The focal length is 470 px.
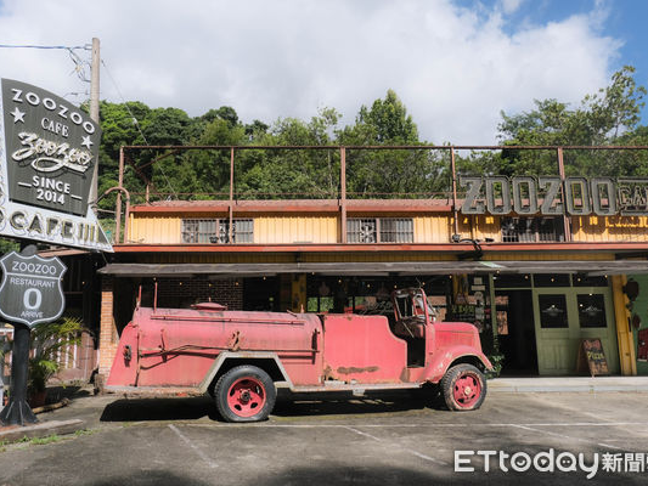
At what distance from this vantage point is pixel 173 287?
1331 centimetres

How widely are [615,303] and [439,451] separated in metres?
10.8

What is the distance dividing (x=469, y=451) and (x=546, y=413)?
3586mm

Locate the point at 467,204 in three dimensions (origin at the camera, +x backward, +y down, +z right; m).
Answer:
(-13.70, -1.12, 4.17)

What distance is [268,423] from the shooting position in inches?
310

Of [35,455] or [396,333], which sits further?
[396,333]

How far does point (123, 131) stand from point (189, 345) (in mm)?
49986

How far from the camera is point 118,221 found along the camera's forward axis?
12576 millimetres

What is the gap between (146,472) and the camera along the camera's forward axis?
17.4 ft

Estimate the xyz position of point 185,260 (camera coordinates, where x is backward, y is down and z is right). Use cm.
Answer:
(-1289, 49, -386)

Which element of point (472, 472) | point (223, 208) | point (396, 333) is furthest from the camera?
point (223, 208)

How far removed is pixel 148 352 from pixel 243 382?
165cm

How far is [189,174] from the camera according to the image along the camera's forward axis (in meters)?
39.1

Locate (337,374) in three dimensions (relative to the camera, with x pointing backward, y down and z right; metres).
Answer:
(-8.39, 2.37, 0.24)

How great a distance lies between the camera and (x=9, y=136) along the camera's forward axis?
7520 millimetres

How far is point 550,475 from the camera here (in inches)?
212

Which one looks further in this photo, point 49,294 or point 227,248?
point 227,248

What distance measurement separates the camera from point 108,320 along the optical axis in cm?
1203

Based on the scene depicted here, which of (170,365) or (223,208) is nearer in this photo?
(170,365)

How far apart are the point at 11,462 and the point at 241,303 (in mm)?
7904

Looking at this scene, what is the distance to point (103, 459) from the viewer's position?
5.76m

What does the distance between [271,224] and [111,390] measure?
798 cm

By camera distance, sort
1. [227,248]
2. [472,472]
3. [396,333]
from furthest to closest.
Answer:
1. [227,248]
2. [396,333]
3. [472,472]
